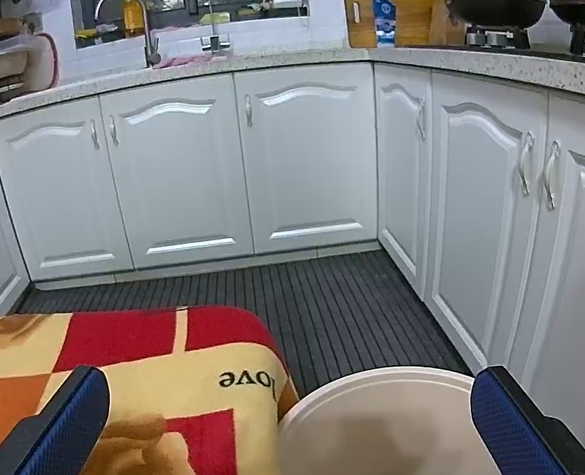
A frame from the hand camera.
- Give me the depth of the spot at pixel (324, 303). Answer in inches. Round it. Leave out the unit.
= 54
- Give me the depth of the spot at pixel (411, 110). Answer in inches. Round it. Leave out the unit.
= 44
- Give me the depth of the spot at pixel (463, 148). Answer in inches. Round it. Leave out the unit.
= 35
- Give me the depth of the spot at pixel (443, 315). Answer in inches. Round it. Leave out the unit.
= 43
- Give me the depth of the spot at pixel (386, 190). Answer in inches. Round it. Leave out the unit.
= 58
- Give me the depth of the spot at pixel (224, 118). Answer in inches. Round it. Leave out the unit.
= 55
